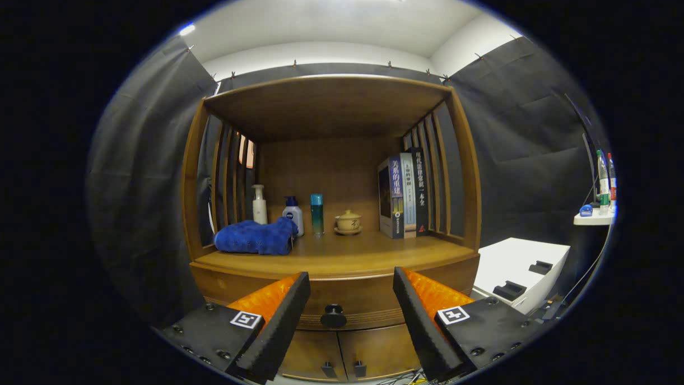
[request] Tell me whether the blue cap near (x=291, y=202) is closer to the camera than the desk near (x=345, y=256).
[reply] no
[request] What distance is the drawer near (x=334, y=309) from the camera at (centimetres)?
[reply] Somewhere near 22.3 cm.
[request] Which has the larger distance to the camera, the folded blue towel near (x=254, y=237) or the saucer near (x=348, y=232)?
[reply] That's the saucer.
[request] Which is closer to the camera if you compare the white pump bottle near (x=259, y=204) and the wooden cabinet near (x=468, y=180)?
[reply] The wooden cabinet, I think.
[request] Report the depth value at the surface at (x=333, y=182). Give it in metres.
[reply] Its depth is about 0.637 m.
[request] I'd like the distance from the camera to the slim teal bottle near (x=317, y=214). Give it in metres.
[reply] It's 0.552 m away.
